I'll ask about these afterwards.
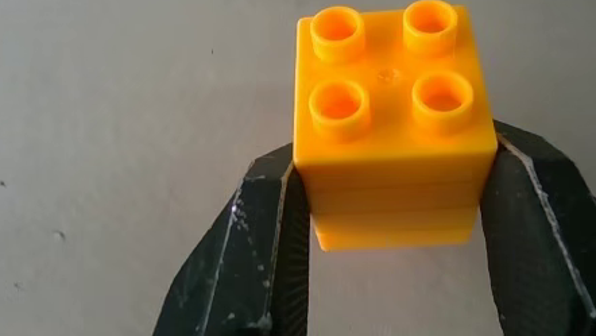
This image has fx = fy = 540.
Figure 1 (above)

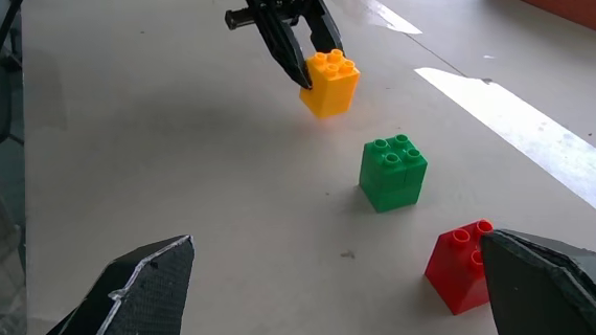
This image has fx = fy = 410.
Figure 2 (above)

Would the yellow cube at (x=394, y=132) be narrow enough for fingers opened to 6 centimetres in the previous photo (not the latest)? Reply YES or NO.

YES.

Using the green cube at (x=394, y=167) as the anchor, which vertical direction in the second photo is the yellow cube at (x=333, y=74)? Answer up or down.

Up.

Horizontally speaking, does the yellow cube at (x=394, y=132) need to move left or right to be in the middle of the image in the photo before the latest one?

Left.

